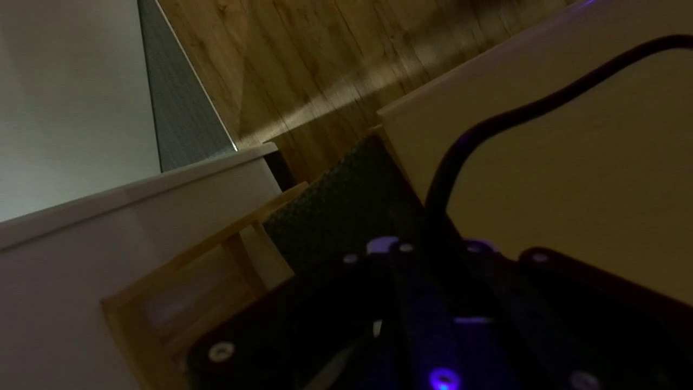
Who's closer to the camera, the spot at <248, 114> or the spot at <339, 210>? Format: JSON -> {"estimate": "spot at <339, 210>"}
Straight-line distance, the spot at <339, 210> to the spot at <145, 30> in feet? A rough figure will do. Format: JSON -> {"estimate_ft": 4}
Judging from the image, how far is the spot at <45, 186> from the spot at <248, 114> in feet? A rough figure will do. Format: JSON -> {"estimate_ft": 2}
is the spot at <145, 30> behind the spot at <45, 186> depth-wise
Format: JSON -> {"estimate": true}
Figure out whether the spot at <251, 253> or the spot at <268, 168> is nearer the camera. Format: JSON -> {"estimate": "spot at <251, 253>"}
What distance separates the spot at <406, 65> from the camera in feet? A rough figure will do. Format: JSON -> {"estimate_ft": 4}
